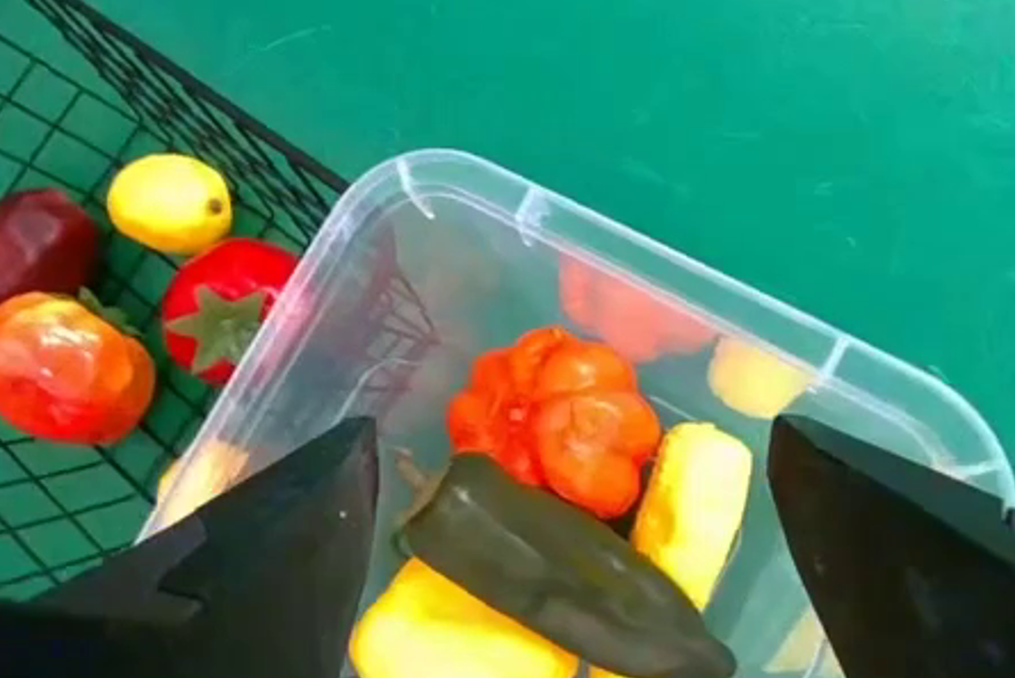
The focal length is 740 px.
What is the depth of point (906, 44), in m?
0.331
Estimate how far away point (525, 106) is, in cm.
37.3
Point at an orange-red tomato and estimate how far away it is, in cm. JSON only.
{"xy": [55, 368], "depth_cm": 31.1}
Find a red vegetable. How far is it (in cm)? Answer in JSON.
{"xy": [19, 249], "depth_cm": 35.3}
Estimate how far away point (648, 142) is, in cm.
35.3
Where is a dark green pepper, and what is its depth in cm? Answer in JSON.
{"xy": [528, 551], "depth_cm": 21.4}
